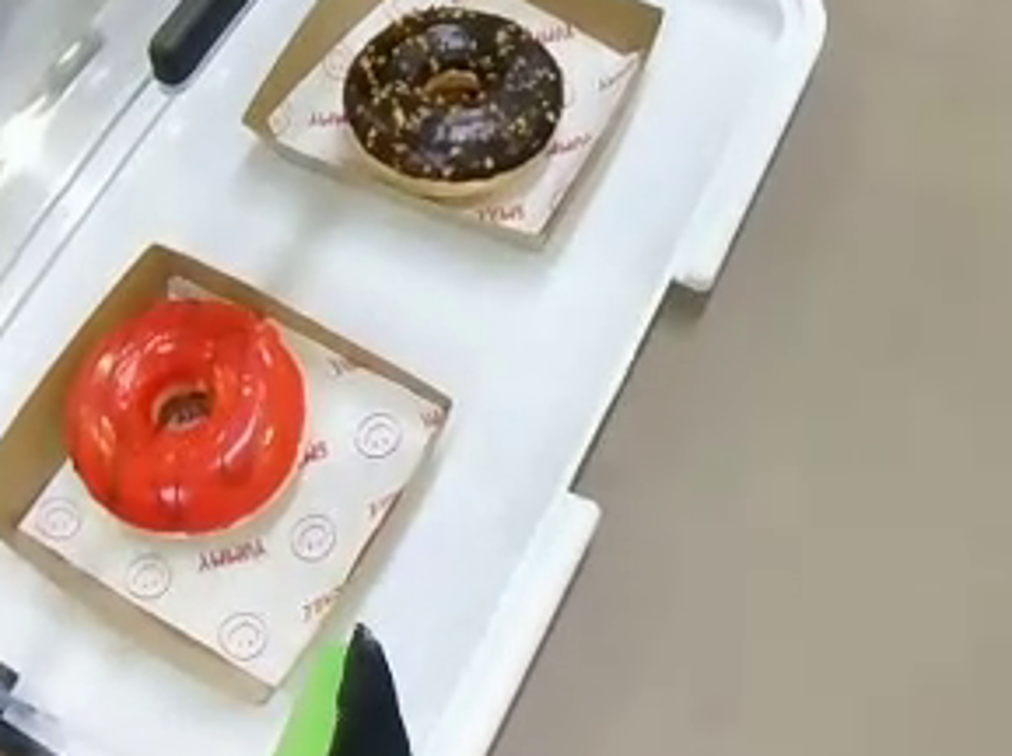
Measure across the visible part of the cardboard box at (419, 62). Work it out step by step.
Actual size ≈ 14.9 cm
Endpoints: (307, 20), (615, 136)
Size in pixels = √((615 - 307)² + (136 - 20)²) = 329 px
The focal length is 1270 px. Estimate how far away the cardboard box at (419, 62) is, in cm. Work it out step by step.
Distance from the camera = focal length · actual size / size in pixels = 1270 · 14.9 / 329 = 57.5 cm
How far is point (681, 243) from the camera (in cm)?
50.5
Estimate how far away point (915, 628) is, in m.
0.458
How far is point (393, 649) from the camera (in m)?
0.438
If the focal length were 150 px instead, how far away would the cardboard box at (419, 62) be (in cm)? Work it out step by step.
Distance from the camera = focal length · actual size / size in pixels = 150 · 14.9 / 329 = 6.8 cm
